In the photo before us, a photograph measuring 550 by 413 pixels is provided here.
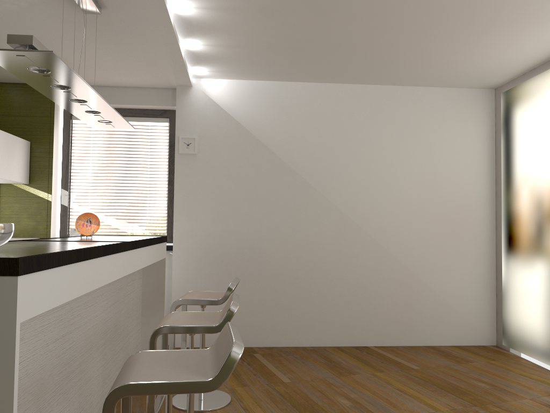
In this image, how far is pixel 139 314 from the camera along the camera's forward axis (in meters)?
4.21

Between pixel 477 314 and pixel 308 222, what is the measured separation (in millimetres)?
2057

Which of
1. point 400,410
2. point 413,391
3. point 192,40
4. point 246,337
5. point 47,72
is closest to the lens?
point 47,72

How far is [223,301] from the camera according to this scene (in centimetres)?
319

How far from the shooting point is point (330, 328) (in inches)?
194

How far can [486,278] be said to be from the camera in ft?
16.7

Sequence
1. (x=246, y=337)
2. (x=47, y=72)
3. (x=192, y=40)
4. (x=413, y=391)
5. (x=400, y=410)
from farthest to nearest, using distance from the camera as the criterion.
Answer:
1. (x=246, y=337)
2. (x=192, y=40)
3. (x=413, y=391)
4. (x=400, y=410)
5. (x=47, y=72)

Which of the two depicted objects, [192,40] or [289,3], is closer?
[289,3]

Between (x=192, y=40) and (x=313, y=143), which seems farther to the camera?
(x=313, y=143)

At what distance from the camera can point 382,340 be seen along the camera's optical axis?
4.97 meters

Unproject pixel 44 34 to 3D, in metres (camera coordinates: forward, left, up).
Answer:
(3.62, 1.75, 1.30)

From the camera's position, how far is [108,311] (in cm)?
316

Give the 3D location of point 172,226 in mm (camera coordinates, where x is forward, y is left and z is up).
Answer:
(5113, 1098, -210)

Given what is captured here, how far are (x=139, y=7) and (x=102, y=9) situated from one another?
10.5 inches

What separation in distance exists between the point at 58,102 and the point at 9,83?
96.6 inches

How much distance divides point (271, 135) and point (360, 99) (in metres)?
1.02

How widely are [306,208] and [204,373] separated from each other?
3458mm

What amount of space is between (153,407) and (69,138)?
360 cm

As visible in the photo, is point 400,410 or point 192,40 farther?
point 192,40

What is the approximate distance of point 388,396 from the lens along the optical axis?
138 inches

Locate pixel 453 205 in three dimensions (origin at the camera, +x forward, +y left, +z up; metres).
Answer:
(5.09, -1.90, 0.01)

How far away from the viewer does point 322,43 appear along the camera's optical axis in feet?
13.0

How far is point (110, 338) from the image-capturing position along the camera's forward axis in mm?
3244
